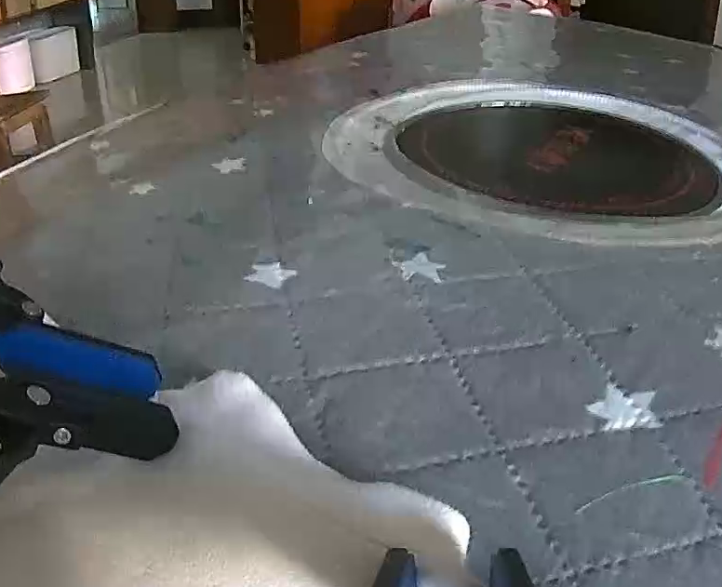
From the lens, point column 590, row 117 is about 53.3 centimetres away.
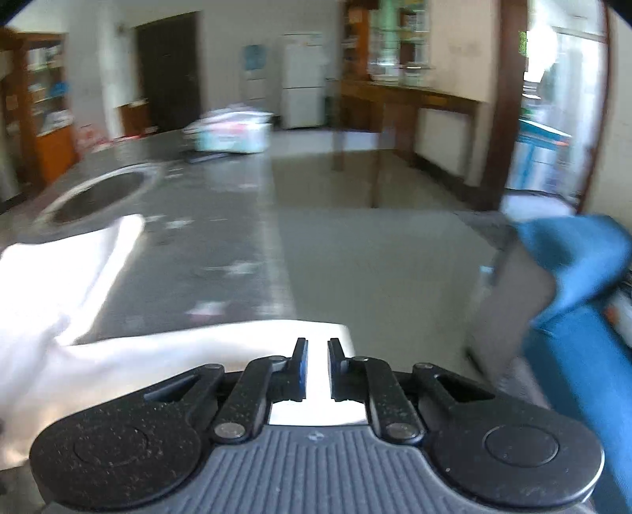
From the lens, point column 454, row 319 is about 106.1 centimetres away.
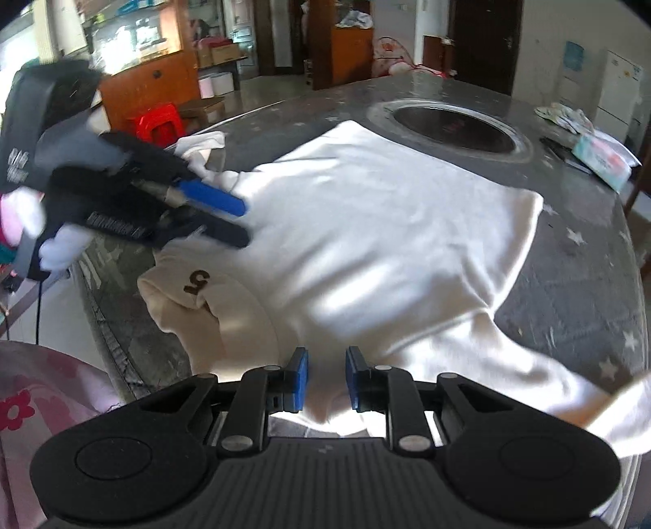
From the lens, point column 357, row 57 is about 290.8 centimetres away.
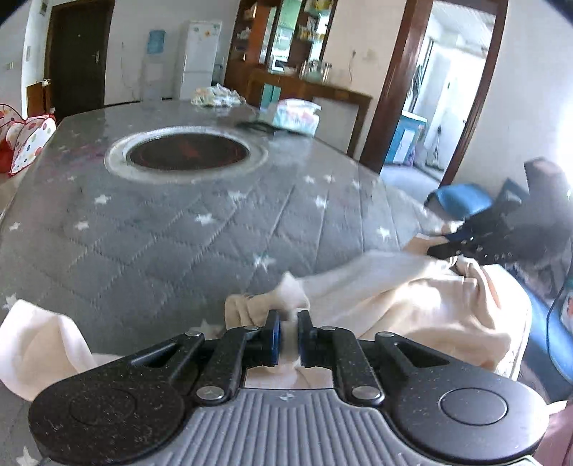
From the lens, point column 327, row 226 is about 32.8 centimetres away.
